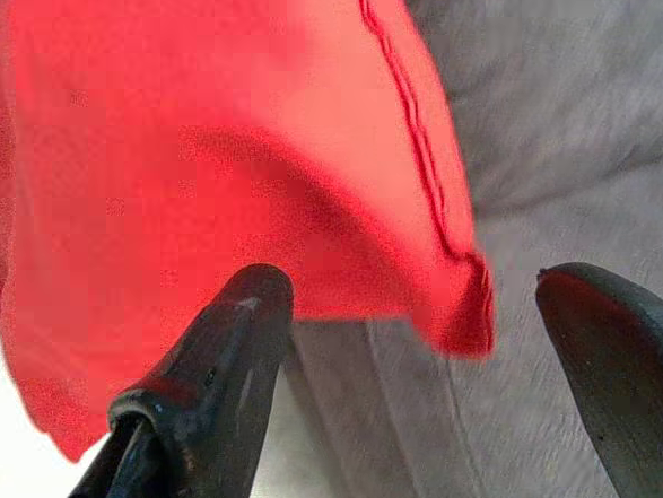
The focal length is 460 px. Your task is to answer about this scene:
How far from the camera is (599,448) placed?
3.22 inches

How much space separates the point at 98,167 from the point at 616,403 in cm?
12.8

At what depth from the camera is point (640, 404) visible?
0.229 ft

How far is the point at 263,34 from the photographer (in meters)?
0.102

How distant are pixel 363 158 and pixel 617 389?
0.067m

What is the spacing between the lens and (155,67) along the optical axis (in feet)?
0.353

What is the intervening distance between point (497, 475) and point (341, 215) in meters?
0.187

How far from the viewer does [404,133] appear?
10.7cm

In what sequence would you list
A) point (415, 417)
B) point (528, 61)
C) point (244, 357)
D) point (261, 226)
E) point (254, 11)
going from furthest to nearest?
point (415, 417), point (528, 61), point (261, 226), point (254, 11), point (244, 357)

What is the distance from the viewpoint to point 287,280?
0.283 ft

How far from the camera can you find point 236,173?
0.115m

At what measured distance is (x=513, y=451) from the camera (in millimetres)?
225

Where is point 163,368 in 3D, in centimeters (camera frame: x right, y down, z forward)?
(-2.3, 1.6, 6.2)

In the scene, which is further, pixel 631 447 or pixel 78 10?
pixel 78 10

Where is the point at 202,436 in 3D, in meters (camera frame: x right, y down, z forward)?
(-0.016, 0.024, 0.058)

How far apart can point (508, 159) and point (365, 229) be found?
142 mm

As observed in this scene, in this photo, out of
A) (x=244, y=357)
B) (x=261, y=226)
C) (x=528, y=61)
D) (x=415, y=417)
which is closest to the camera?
(x=244, y=357)

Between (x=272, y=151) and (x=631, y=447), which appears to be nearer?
(x=631, y=447)

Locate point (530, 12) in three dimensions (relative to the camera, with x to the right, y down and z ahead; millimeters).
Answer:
(77, -91, 173)

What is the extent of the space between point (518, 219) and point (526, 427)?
0.371 ft

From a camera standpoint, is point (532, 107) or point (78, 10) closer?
point (78, 10)

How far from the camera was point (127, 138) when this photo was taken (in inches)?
4.58

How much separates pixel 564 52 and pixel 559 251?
0.112 meters
